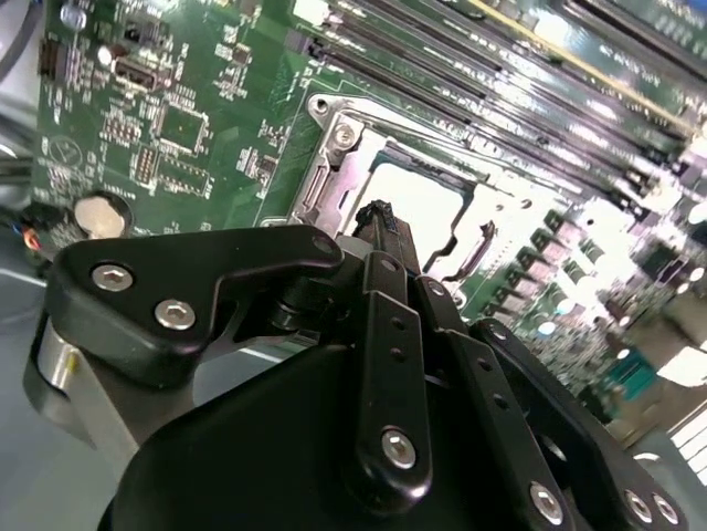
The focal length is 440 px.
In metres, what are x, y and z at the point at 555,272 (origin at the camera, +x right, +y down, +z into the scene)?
(0.096, 0.005, 0.206)

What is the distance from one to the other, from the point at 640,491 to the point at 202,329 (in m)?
0.089

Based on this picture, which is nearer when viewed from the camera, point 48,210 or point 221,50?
point 221,50

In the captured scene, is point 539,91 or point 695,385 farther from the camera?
point 695,385

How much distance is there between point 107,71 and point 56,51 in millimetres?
16

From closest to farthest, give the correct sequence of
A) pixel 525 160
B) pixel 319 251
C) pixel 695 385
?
pixel 319 251 → pixel 525 160 → pixel 695 385

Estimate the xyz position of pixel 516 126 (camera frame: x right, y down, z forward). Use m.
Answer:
(0.063, -0.052, 0.168)

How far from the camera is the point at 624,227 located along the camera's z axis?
0.194m

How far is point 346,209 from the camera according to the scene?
180 millimetres

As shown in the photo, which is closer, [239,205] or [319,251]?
[319,251]

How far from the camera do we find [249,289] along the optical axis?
0.322 feet

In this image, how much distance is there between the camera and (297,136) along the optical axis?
0.171 metres

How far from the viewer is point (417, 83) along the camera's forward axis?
0.159 metres

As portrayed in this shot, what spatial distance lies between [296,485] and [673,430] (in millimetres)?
227

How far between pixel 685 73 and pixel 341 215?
0.450 ft

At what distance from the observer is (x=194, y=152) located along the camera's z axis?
0.174 m

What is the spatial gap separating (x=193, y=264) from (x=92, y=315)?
0.022 m

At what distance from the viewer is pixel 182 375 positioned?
74 millimetres

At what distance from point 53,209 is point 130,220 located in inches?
1.26

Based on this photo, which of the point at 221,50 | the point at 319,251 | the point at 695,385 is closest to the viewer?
the point at 319,251

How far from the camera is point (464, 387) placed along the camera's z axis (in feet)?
0.293

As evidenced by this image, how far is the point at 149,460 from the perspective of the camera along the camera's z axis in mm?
55

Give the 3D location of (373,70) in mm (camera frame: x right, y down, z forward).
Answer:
(8, -69, 156)
